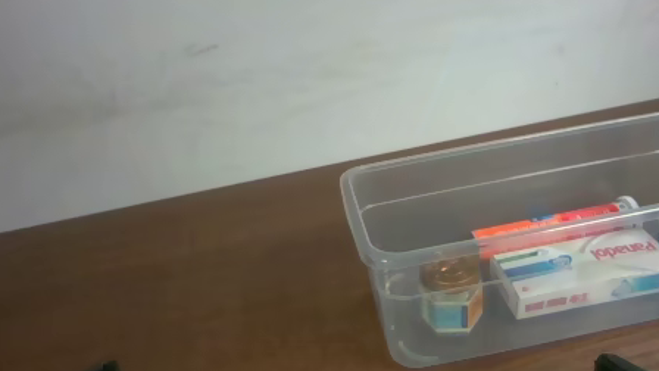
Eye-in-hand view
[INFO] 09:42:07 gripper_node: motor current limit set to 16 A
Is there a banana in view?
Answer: No, there is no banana in view.
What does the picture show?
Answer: A clear plastic container holding a Panadol box, an orange-red tube and a small jar sits on a brown wooden surface against a pale wall.
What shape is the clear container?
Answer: It is a long rectangle with rounded corners.
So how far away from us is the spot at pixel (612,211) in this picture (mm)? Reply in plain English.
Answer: Around 371 mm.
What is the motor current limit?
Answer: The motor current limit is 16 A.
